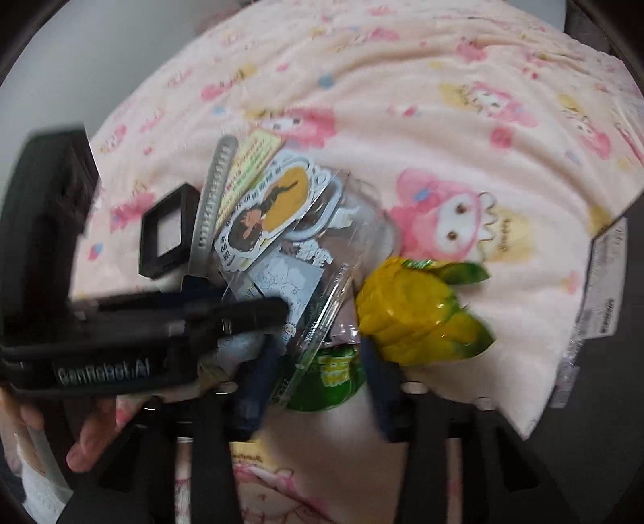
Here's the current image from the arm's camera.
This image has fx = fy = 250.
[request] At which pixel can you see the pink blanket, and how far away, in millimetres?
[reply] (x=423, y=133), 157 mm
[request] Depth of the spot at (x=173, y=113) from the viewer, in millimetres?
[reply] 260
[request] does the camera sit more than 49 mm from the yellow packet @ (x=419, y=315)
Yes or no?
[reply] Yes
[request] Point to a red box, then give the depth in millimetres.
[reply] Red box not visible
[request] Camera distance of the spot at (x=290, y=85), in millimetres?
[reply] 215
